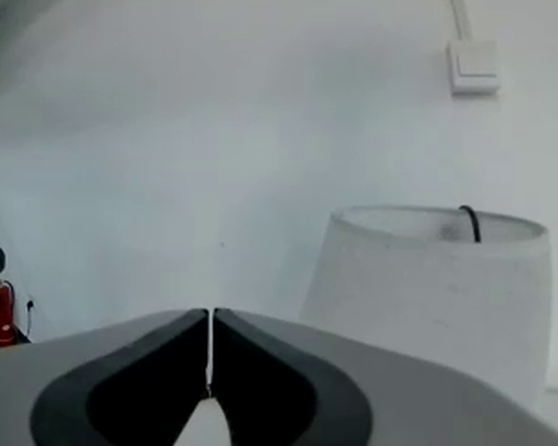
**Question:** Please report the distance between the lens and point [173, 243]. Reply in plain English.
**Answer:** Depth: 72.1 centimeters.

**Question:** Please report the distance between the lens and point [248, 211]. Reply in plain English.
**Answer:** Depth: 63.0 centimeters.

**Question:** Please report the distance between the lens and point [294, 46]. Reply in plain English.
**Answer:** Depth: 53.4 centimeters.

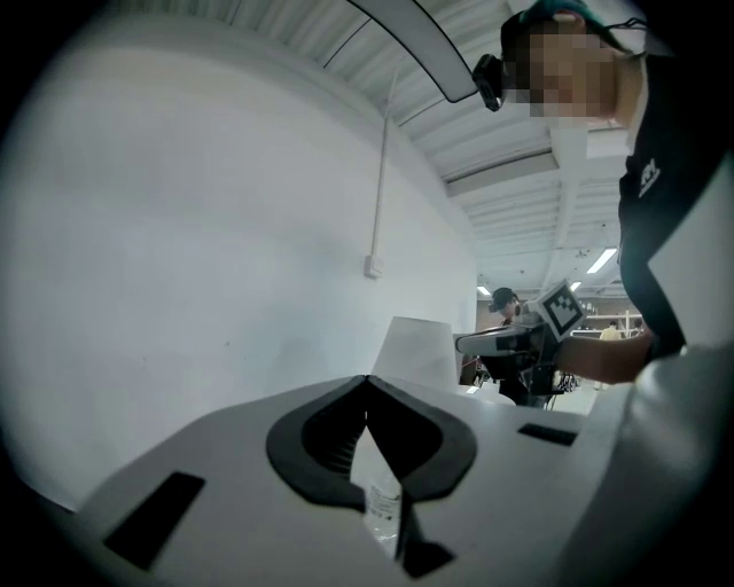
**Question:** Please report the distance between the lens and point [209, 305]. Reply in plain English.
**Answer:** Depth: 37.9 centimeters.

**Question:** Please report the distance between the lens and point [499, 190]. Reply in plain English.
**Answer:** Depth: 149.9 centimeters.

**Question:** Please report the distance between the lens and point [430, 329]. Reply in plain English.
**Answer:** Depth: 33.8 centimeters.

